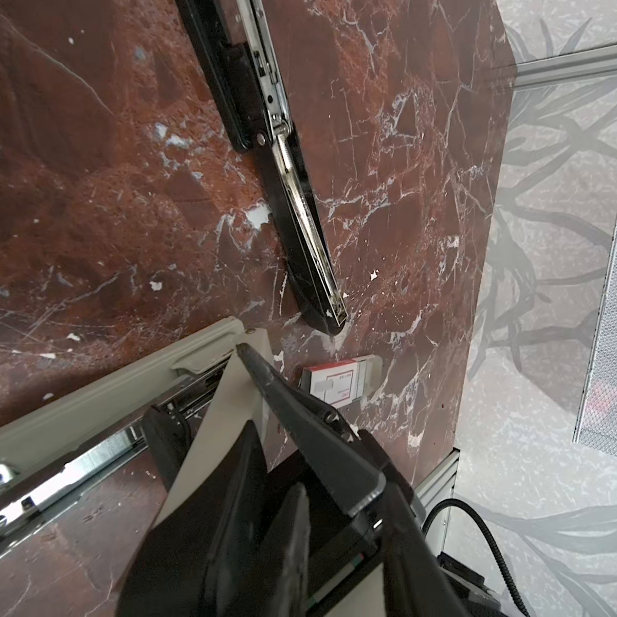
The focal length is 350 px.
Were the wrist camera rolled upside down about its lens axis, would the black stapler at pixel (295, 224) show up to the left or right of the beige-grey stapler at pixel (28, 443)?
left
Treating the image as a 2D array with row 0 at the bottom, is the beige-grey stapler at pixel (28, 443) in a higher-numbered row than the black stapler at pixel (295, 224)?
no
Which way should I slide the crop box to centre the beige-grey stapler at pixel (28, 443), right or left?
left
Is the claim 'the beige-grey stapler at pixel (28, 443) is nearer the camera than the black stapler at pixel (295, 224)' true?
yes
